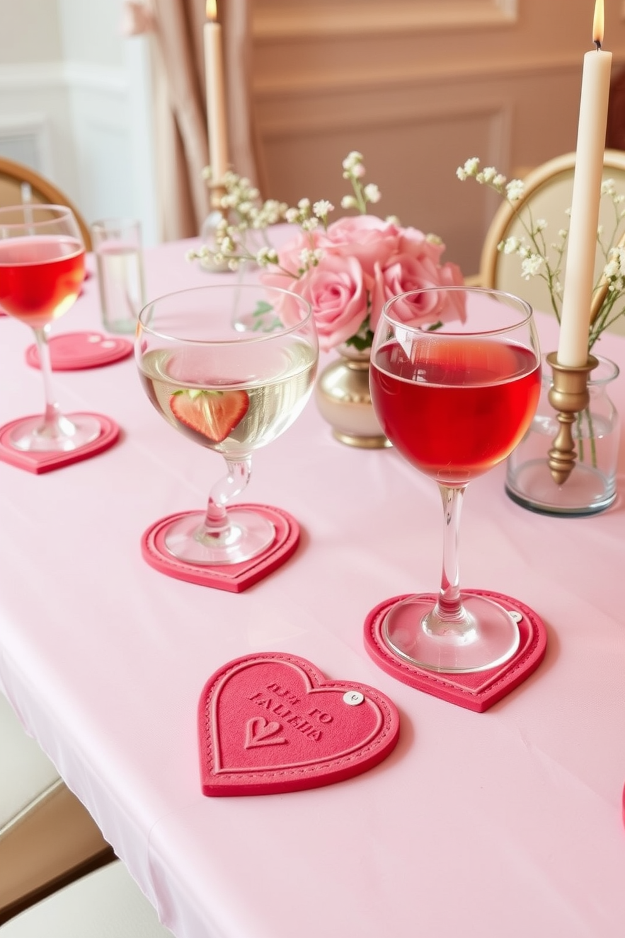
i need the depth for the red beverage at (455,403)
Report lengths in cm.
about 73 cm
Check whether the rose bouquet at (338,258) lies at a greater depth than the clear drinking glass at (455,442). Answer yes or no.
yes
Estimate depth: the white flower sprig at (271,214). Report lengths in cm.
about 113 cm
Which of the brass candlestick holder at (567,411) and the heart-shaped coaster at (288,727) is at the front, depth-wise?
the heart-shaped coaster
